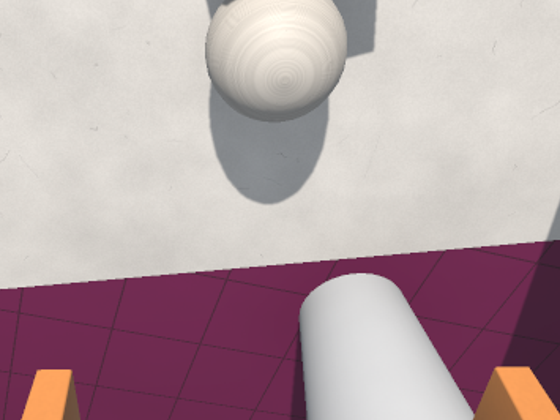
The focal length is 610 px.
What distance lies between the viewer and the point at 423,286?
29.0cm

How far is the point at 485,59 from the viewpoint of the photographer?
228 millimetres

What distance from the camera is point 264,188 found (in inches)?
9.69

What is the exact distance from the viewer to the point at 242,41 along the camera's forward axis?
17.2 centimetres

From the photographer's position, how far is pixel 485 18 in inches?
8.62

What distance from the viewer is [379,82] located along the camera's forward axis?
22.7 cm

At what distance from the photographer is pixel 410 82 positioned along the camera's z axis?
0.229 metres

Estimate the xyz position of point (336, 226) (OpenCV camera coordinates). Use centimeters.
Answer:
(2.3, 0.7, 26.2)

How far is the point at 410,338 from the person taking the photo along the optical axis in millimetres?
247
